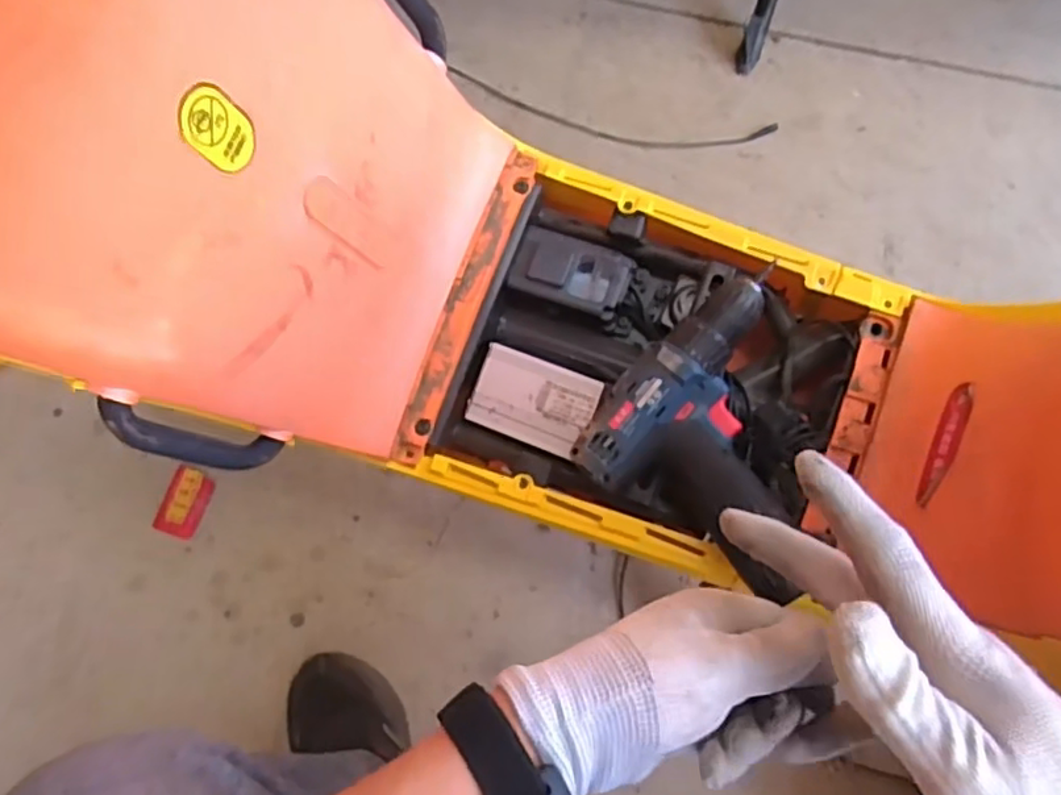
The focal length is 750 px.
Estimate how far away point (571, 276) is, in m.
0.605
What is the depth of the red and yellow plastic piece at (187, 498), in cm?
80.8
